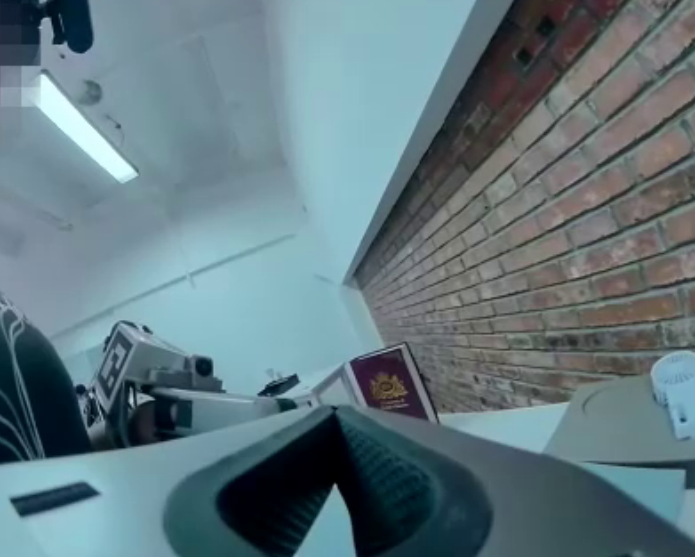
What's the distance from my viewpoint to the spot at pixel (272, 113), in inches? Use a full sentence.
The spot at pixel (272, 113) sits 88.2 in from the camera.
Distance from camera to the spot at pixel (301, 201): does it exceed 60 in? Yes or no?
yes
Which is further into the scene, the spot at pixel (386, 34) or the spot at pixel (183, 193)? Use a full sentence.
Of the spot at pixel (386, 34) and the spot at pixel (183, 193), the camera is farther from the spot at pixel (183, 193).
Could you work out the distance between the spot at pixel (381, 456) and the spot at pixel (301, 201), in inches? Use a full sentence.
A string stretched from the spot at pixel (381, 456) to the spot at pixel (301, 201) would measure 115.2 in.
